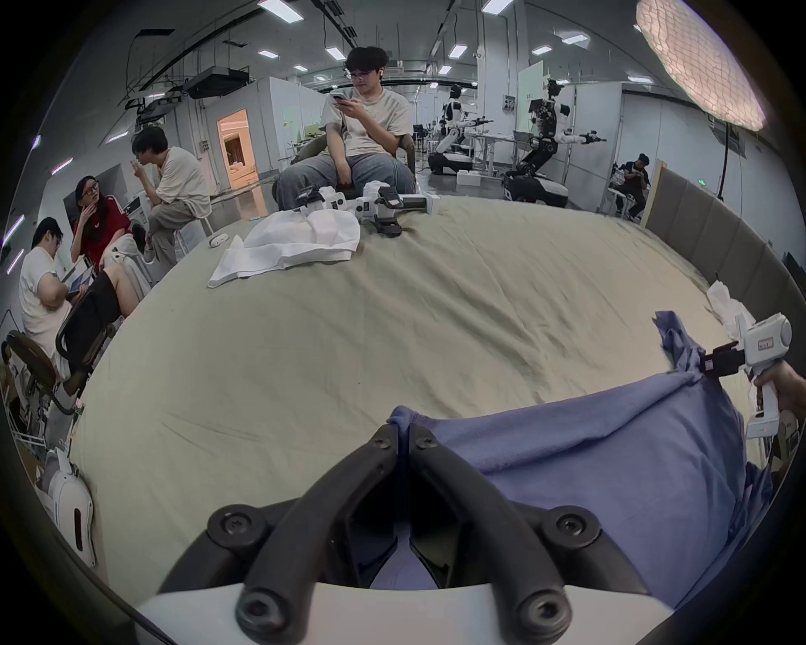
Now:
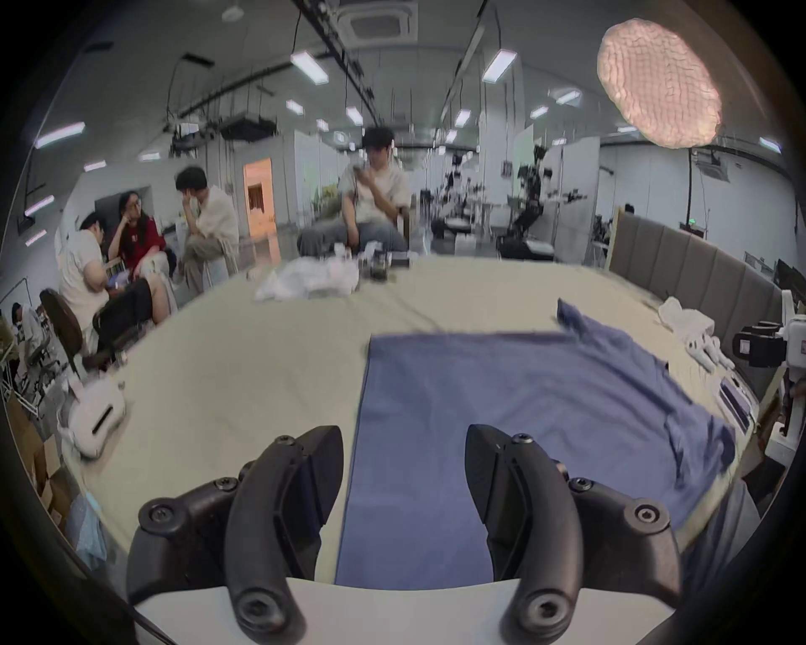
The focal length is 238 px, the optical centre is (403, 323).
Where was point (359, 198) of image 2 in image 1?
[348, 131]
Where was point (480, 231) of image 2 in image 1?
[483, 166]
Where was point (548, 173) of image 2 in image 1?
[565, 110]
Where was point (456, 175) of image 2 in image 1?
[456, 107]
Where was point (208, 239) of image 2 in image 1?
[173, 205]
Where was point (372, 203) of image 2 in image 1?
[365, 135]
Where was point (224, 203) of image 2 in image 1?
[186, 163]
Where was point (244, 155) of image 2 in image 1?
[217, 110]
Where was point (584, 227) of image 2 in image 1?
[600, 171]
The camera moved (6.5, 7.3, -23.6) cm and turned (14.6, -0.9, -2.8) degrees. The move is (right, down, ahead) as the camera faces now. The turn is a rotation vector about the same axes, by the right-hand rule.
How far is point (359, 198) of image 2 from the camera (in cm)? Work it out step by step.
Match in image 1: (348, 131)
Lens distortion: too large to triangulate
Estimated depth ≈ 140.9 cm
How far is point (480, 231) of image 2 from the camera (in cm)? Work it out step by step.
Match in image 1: (483, 166)
Lens distortion: too large to triangulate
Estimated depth ≈ 411.6 cm
